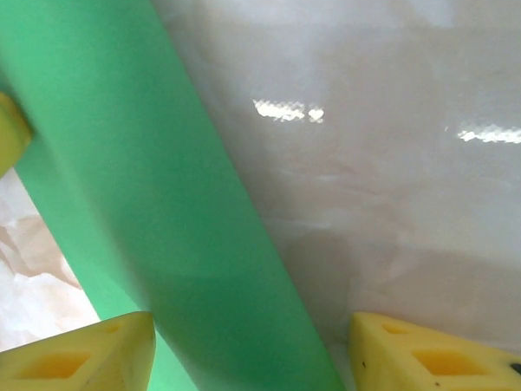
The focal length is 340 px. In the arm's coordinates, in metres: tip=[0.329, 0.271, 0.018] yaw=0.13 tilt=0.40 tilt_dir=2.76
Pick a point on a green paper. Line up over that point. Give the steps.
Green paper: at (129, 177)
Going straight down, the gripper lands at: (252, 327)
Offset right in the picture ≈ -0.029 m
Offset up in the picture ≈ 0.042 m
Picture right, in the arm's axes = (cos(yaw), sin(yaw)) = (cos(0.13), sin(0.13)) = (0.992, 0.130)
Picture up, in the arm's axes = (-sin(yaw), cos(yaw)) = (-0.130, 0.992)
Move = offset right × picture right + offset up × picture up = -0.029 × (0.992, 0.130) + 0.042 × (-0.130, 0.992) = (-0.034, 0.038) m
Target = tip + move = (0.329, 0.271) + (-0.034, 0.038) = (0.295, 0.309) m
Distance to move = √((-0.034)² + 0.038²) = 0.051 m
Lined up to begin with (within 0.02 m)? 0.051 ≥ 0.02, so no
